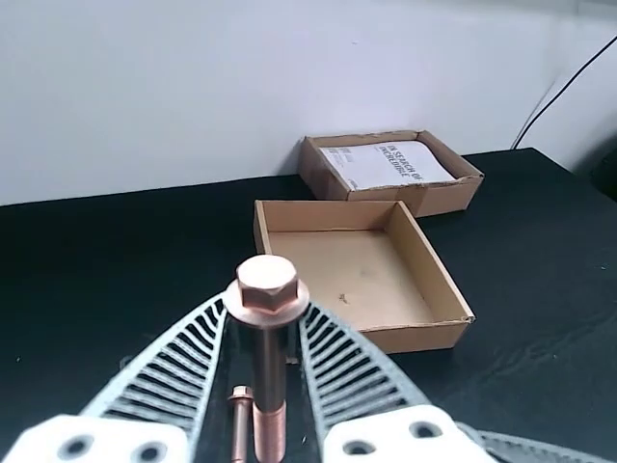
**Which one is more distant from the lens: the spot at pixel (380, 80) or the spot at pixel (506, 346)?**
the spot at pixel (380, 80)

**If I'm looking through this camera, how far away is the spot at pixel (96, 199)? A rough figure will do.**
about 42cm

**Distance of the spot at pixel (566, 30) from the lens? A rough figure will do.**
about 60cm

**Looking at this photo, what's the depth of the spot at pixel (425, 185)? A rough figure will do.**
about 49cm

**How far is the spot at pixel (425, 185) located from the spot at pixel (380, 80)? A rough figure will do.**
about 14cm

